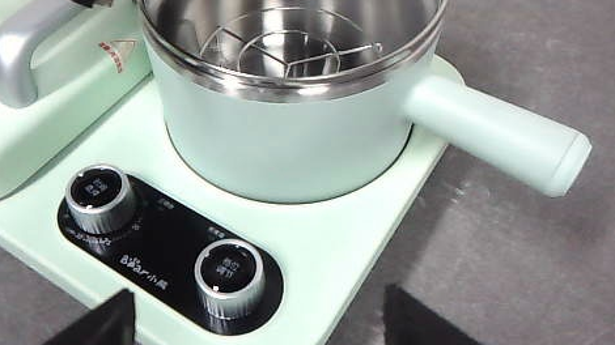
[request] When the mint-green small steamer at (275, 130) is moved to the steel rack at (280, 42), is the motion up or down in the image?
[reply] Up.
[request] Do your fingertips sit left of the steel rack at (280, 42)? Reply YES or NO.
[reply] YES.
